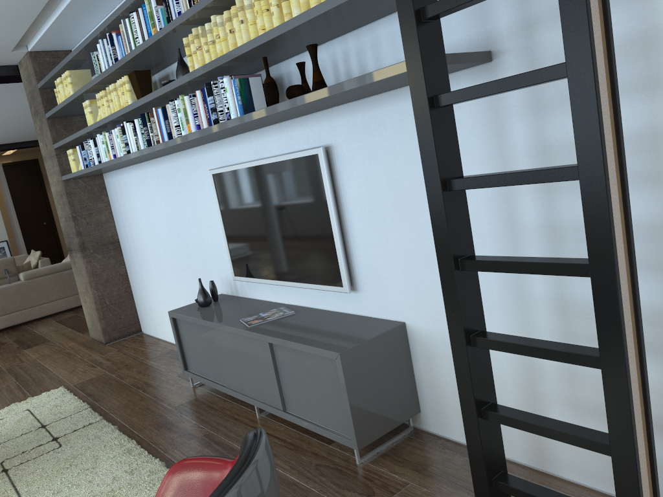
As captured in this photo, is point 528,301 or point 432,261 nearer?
point 528,301

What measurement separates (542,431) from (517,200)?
89cm

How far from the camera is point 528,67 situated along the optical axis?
2095 mm

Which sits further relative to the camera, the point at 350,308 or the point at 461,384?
the point at 350,308

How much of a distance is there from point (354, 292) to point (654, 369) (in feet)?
5.15

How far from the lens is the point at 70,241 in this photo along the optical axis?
602 centimetres

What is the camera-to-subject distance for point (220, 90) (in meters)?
3.12

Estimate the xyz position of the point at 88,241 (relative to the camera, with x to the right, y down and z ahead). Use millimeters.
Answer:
(-2487, -76, 5874)

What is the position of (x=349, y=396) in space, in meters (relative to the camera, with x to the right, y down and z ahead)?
(0.08, 0.70, 2.72)

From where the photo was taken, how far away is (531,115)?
7.00ft

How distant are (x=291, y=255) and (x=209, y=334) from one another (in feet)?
2.81

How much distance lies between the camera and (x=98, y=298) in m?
5.94

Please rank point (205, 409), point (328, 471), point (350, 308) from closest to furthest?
point (328, 471) → point (350, 308) → point (205, 409)

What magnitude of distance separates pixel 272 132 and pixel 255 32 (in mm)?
740

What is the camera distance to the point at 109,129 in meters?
4.91

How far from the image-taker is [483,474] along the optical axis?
6.64ft

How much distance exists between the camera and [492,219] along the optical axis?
7.80 ft

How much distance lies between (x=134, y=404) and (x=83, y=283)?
7.64 feet

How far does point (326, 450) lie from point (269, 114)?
1.75 meters

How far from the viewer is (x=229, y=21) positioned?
2932mm

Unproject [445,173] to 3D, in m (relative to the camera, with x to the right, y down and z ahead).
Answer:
(0.37, -0.24, 1.86)

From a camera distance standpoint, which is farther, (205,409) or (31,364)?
(31,364)

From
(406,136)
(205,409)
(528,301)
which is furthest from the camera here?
(205,409)
